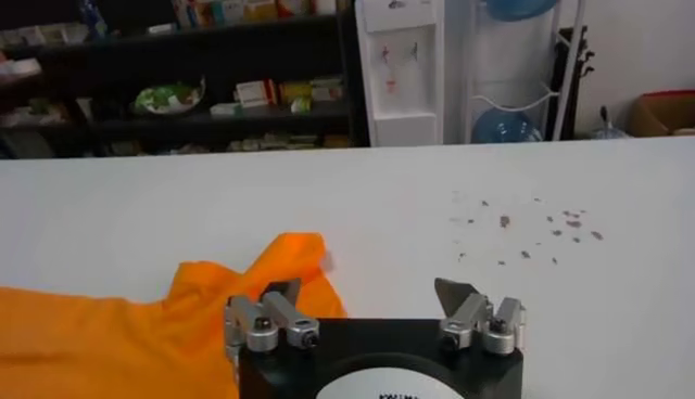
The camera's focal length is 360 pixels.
The distance from the camera to the surface at 555,320 is 9.2in.
From where the picture was taken, the surface at 319,175 is about 17.1in away.
The straight-line distance between the surface at 555,320 and the surface at 319,175 is 11.3in.
Looking through the camera, the surface at 83,380 is about 9.5in away.
